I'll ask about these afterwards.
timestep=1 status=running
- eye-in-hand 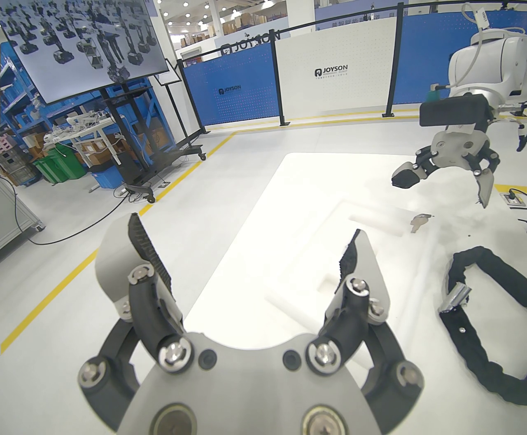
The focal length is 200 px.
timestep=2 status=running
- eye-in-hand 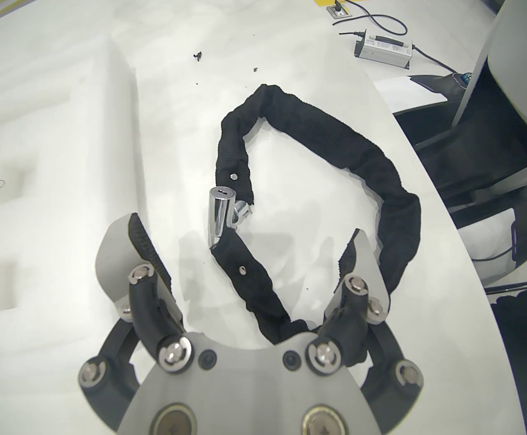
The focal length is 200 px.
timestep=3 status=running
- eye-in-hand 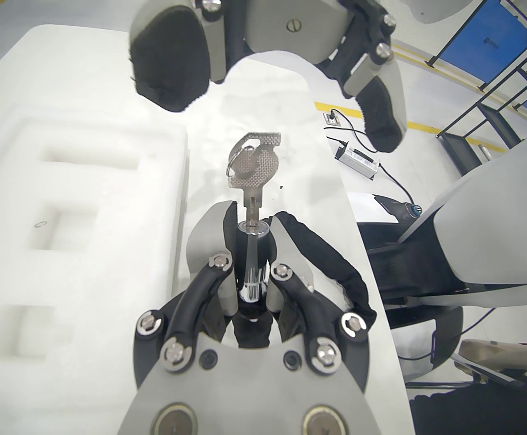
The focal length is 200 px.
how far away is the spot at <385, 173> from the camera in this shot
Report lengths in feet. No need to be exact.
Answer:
4
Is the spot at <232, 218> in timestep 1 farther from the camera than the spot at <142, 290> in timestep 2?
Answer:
yes
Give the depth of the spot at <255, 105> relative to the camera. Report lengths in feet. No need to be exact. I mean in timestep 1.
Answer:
10
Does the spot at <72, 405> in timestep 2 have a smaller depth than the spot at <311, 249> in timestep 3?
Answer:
yes
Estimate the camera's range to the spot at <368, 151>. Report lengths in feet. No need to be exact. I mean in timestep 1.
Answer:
6
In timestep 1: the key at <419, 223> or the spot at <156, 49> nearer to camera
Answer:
key at <419, 223>
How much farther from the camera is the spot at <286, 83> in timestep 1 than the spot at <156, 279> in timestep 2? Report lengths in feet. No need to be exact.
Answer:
8
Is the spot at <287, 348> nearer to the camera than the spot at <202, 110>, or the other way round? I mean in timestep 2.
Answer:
spot at <287, 348>
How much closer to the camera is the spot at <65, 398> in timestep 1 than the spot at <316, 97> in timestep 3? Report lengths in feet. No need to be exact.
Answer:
3
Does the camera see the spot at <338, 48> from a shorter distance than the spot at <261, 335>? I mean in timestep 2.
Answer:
no
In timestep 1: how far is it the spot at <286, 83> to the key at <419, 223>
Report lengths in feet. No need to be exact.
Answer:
10
